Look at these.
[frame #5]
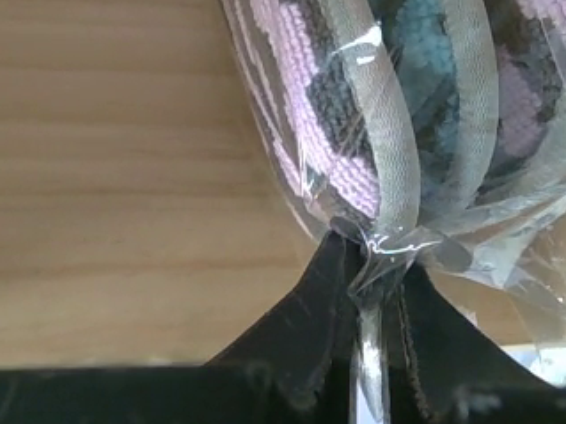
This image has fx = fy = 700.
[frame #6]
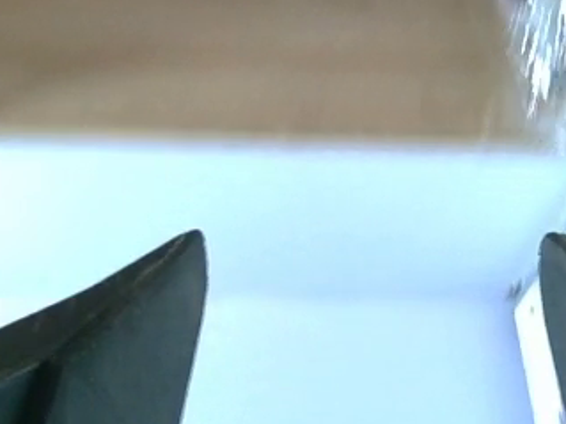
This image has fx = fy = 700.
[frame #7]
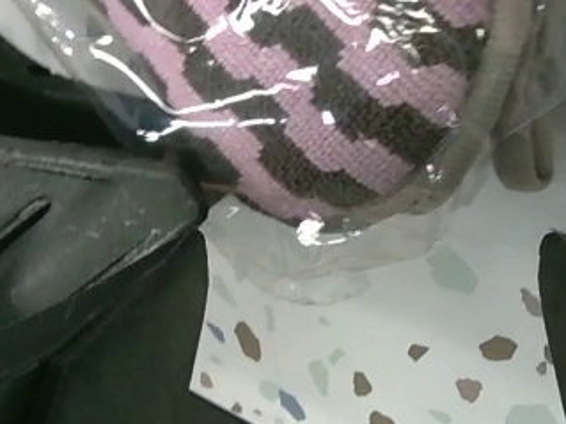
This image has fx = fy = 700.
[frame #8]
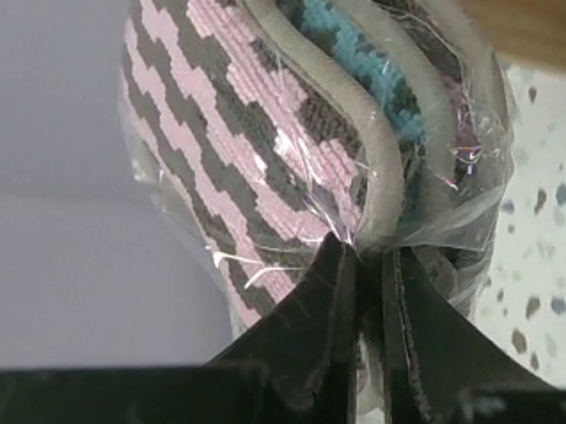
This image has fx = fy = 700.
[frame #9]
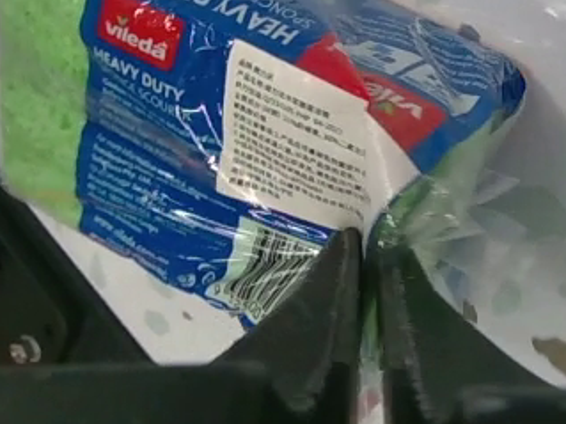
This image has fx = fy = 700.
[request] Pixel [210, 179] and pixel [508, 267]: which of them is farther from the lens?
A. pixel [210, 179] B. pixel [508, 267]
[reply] B
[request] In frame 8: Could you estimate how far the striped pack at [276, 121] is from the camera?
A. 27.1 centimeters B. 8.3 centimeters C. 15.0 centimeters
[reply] C
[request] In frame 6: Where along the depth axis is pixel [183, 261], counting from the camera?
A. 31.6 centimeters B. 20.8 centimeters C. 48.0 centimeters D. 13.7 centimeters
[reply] D
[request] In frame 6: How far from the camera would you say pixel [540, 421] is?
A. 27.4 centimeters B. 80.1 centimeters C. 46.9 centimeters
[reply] B
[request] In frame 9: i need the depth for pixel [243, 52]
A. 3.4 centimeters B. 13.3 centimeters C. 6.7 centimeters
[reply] B
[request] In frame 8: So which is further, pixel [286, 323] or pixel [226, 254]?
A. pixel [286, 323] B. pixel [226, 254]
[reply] B
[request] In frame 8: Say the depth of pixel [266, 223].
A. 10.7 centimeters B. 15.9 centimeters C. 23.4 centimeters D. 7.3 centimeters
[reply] B
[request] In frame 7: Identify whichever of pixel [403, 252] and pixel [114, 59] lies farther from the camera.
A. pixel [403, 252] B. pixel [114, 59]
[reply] A
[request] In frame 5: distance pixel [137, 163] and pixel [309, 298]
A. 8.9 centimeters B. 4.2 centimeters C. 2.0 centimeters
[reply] A
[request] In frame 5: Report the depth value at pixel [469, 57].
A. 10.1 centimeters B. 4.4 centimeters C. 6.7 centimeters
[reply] A
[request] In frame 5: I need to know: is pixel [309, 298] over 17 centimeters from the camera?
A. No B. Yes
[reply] A
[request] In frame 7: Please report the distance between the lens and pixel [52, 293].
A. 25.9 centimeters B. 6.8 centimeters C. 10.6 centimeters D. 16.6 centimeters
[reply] D
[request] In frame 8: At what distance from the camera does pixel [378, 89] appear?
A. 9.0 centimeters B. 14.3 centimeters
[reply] B
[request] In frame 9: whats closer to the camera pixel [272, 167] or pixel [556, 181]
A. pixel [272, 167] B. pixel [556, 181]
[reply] A
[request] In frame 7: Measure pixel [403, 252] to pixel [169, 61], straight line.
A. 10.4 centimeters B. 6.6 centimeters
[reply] A
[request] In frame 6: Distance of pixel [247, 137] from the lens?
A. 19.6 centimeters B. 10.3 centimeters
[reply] A
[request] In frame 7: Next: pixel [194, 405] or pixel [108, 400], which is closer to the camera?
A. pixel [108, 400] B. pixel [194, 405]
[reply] A
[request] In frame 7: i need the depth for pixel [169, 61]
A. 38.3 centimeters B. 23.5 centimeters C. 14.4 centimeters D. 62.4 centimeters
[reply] C
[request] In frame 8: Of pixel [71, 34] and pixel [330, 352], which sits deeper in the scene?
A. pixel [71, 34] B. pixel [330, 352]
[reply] A
